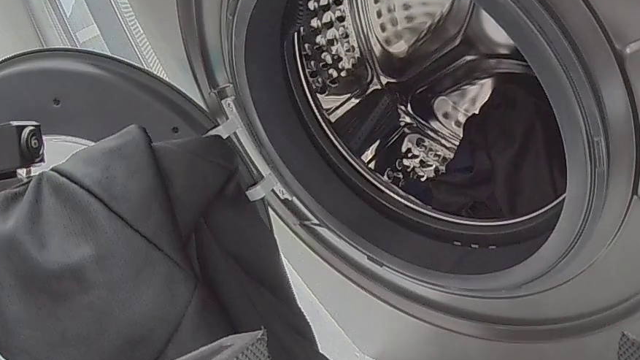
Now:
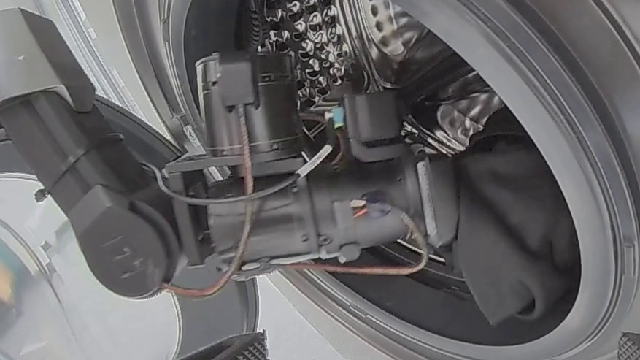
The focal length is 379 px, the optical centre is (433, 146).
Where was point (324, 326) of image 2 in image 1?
[332, 294]
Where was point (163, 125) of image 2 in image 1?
[202, 98]
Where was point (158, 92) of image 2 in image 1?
[199, 67]
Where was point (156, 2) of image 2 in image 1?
out of view
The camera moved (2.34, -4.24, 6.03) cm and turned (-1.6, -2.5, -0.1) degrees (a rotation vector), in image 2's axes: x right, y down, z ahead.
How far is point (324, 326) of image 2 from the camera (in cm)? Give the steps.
In image 1: (332, 294)
Lens distortion: too large to triangulate
Depth by eye ≈ 47.7 cm
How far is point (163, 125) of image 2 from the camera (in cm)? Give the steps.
In image 1: (202, 98)
Lens distortion: too large to triangulate
Depth by eye ≈ 32.3 cm
